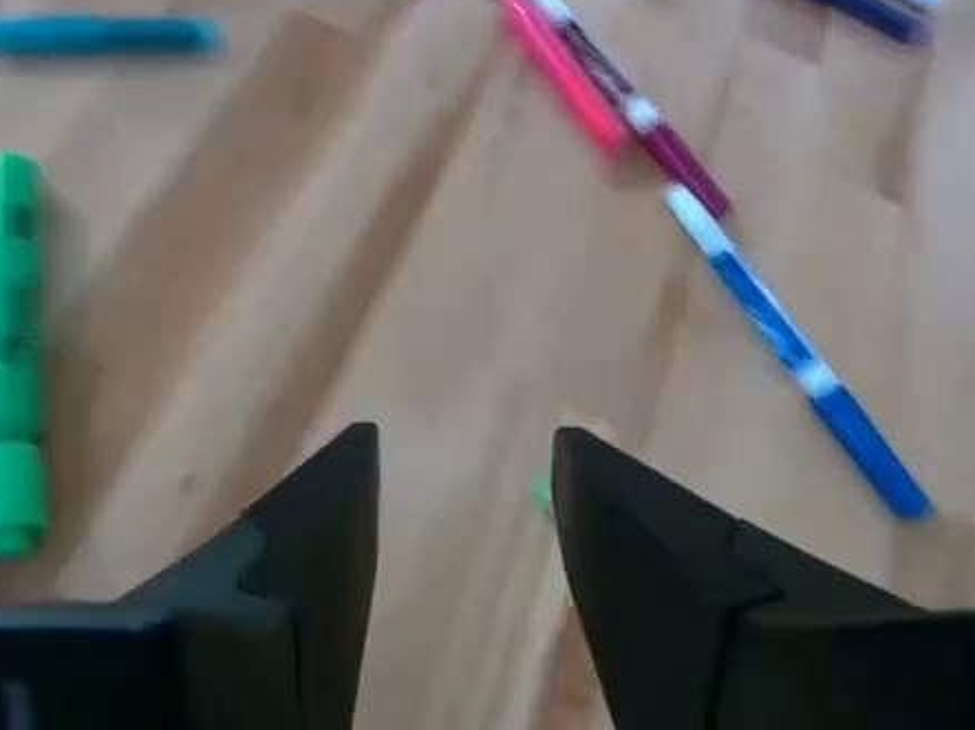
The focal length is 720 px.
**Question:** Which would a vertical shutter slit moving right-to-left across the frame expose first, the green marker at pixel (7, 517) or the blue marker at pixel (832, 400)?
A: the blue marker
B: the green marker
**Answer:** A

**Question:** If the robot grabbed the blue marker at pixel (832, 400) when it meant to grab the green marker at pixel (7, 517), did it err to the left or right?
A: right
B: left
**Answer:** A

**Question:** Would the lens need a longer focus distance for the green marker at pixel (7, 517) than for the pink marker at pixel (581, 98)?
A: yes
B: no
**Answer:** B

**Question:** If a depth cutoff kept only the closer of the green marker at pixel (7, 517) and the pink marker at pixel (581, 98), would the green marker at pixel (7, 517) be kept?
A: yes
B: no
**Answer:** A

**Question:** Judging by the camera image, is 'the gripper is not to the left of the pink marker at pixel (581, 98)' false or true?
A: true
B: false
**Answer:** B

